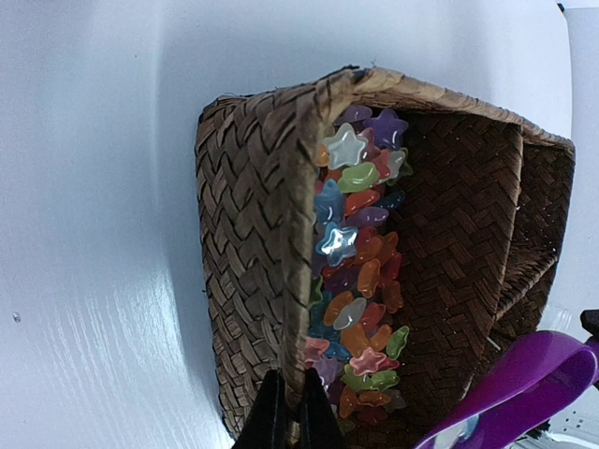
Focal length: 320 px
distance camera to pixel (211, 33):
11 cm
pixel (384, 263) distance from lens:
16 cm
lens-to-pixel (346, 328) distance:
14 cm
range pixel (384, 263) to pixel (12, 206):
17 cm
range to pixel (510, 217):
12 cm
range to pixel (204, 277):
13 cm
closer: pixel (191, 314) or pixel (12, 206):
pixel (12, 206)
